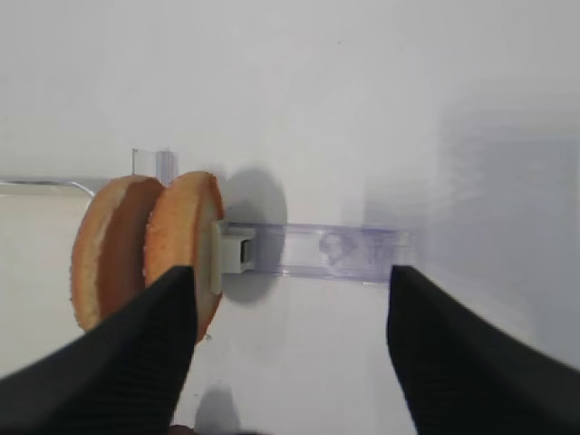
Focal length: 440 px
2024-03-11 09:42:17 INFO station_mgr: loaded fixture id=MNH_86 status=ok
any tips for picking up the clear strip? Grip it gently by its long edges, since it's see-through and its outline is easy to misjudge.
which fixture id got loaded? The loaded fixture id is MNH_86.
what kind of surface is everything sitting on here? Plain, smooth white surface
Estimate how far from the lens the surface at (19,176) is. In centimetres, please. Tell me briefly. The depth is 32.9 cm.
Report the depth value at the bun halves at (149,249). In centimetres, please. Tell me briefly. Around 20.9 cm.
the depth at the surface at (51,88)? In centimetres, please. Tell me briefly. Roughly 32.3 cm.
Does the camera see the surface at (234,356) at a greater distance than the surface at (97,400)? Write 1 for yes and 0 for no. 1
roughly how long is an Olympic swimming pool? 50 metres
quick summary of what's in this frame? Two brown, rounded bun-like pieces sit side by side at the left next to a clear strip and a small pale block, with dark gripper fingers at the bottom.
